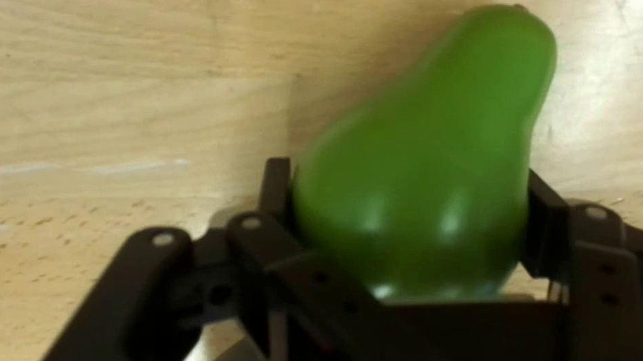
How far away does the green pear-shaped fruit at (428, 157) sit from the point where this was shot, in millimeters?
about 123 mm
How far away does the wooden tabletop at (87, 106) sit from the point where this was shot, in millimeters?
about 170 mm
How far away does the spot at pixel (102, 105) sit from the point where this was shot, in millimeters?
about 170 mm
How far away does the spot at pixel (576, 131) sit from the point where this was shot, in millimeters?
about 169 mm
